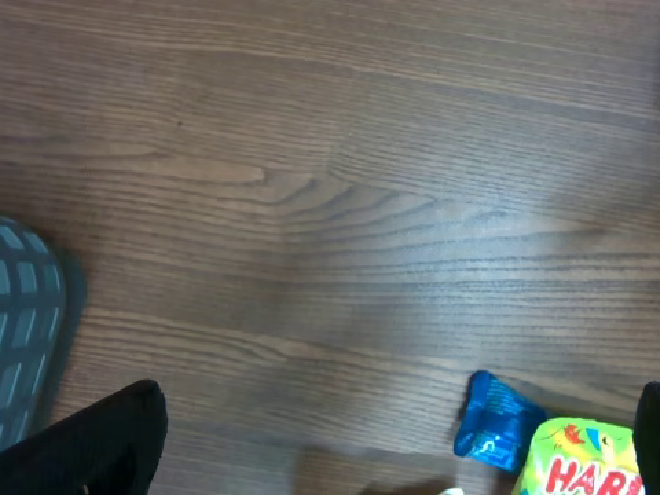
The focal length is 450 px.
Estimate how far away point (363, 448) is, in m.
0.33
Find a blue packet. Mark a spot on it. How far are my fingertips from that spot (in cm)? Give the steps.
Where the fingertips would meet: pixel (389, 407), depth ≈ 9.5 cm
Blue packet: pixel (505, 418), depth ≈ 31.2 cm
Ahead = object depth - fingertip depth = 31.2 - 9.5 = 21.7 cm
Right of the fingertips ≈ 7.9 cm
Down from the fingertips ≈ 8.5 cm
Straight-line distance = sqrt(ahead^2 + right^2 + down^2) = sqrt(21.7^2 + 7.9^2 + 8.5^2) = 24.6 cm
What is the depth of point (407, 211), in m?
0.34
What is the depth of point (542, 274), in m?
0.34
